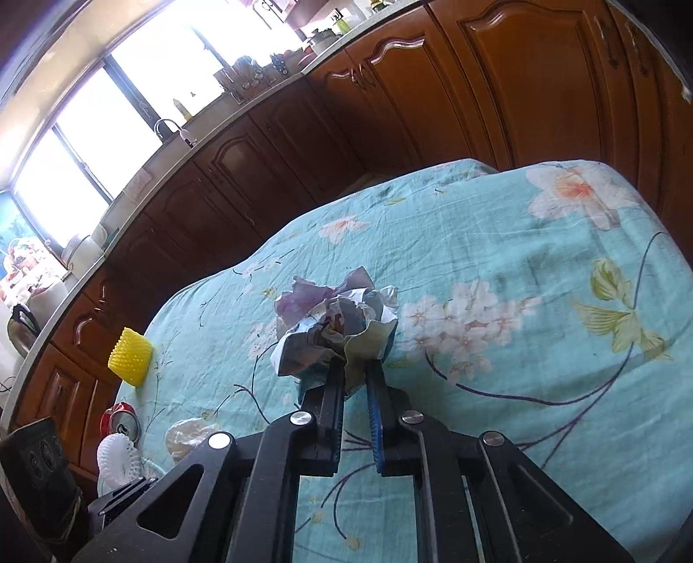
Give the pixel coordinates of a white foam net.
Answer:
(117, 459)

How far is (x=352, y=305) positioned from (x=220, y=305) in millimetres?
253

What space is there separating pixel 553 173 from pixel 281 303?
0.227m

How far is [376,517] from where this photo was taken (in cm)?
9.0

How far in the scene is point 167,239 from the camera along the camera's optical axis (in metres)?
1.054

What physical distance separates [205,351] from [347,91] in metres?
1.099

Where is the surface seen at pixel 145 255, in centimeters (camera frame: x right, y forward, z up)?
(-101.8, 102.1, 20.5)

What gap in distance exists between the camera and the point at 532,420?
84 millimetres

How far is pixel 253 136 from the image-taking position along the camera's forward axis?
102.5 cm

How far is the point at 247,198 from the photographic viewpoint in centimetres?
115.7

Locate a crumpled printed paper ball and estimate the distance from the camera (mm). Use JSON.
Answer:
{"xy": [334, 325], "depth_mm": 119}

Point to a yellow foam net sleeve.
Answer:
(130,362)

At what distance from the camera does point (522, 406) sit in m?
0.090

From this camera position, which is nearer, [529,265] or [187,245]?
[529,265]

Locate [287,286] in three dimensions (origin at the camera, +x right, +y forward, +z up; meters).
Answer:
(-0.060, 0.248, 0.010)

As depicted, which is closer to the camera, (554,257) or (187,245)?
(554,257)

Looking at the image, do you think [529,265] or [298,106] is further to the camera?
[298,106]

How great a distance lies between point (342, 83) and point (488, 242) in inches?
42.66

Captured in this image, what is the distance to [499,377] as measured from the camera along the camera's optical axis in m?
0.104

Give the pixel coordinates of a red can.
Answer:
(121, 422)

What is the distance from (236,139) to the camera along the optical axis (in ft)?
3.276
